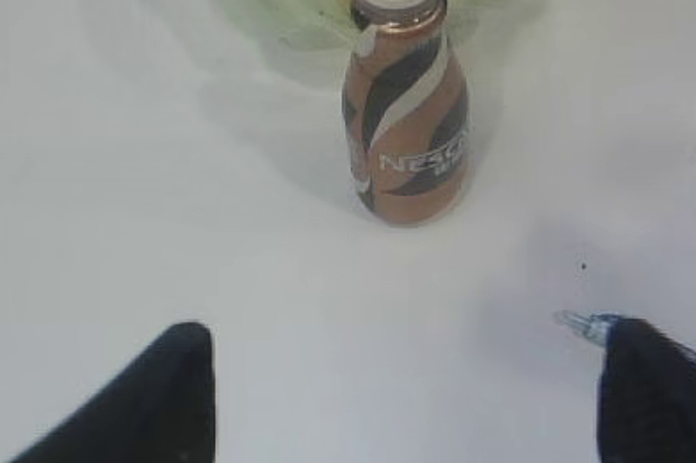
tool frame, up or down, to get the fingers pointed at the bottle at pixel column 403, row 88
Down

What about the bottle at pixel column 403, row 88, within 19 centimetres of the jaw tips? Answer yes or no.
No

